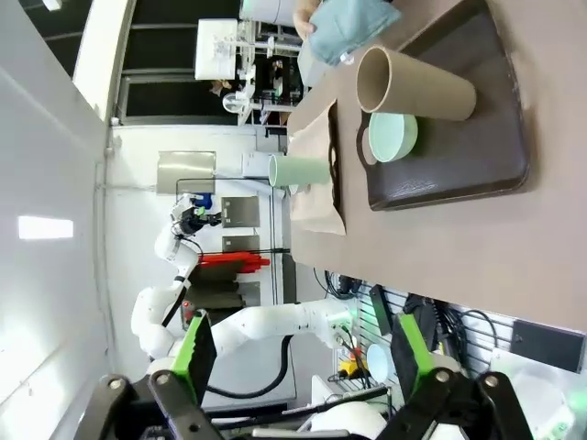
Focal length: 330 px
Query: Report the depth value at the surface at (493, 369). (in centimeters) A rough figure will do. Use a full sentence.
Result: The range from the camera to the surface at (493, 369) is 52 cm.
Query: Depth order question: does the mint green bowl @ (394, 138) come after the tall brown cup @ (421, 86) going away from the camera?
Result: yes
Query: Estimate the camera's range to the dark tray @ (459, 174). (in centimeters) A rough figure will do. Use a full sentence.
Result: The distance from the camera to the dark tray @ (459, 174) is 45 cm.
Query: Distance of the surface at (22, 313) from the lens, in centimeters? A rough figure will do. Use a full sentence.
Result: From the viewpoint of this photo, the surface at (22, 313) is 176 cm away.
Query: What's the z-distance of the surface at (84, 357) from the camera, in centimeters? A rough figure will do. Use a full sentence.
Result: Along the camera's viewing axis, the surface at (84, 357) is 288 cm out.
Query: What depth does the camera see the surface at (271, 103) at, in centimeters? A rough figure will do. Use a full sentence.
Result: From the viewpoint of this photo, the surface at (271, 103) is 329 cm away.
